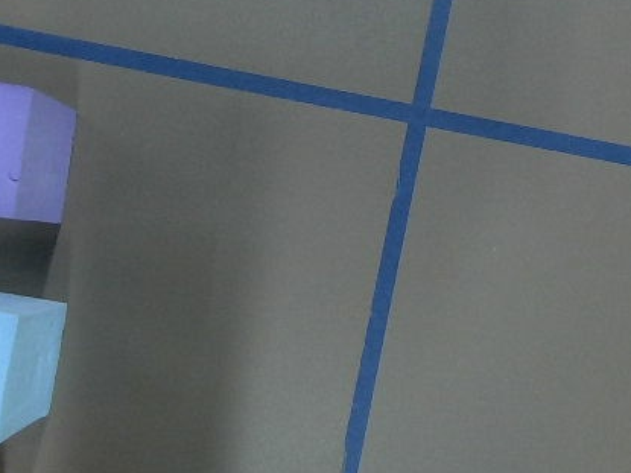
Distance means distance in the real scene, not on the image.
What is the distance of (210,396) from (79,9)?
21.9 centimetres

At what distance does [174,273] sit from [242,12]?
144 mm

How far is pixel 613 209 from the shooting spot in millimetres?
377

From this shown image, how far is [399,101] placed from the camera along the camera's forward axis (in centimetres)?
37.7

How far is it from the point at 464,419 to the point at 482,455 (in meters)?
0.022

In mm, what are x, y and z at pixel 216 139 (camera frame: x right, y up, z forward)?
(-53, 52, 377)

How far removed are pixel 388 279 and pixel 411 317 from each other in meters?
0.024

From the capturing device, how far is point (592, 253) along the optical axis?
0.377 m

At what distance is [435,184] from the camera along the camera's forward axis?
1.236 ft

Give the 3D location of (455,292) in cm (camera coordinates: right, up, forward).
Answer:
(7.5, -3.0, 37.6)

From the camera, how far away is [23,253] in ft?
1.234

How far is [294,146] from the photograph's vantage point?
0.377 m

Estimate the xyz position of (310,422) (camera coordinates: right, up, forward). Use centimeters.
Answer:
(-0.2, -10.0, 37.6)

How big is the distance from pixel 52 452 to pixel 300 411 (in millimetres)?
135

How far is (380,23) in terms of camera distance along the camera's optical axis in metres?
0.377

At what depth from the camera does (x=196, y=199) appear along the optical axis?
37.6 cm

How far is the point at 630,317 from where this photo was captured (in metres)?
0.377

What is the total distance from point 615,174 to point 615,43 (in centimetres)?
7.0
